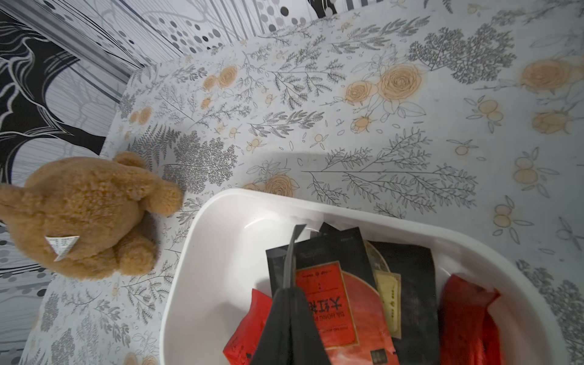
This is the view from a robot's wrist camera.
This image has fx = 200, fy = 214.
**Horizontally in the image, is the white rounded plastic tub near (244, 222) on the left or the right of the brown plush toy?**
Right

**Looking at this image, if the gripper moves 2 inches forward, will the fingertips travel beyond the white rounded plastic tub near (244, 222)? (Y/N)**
N

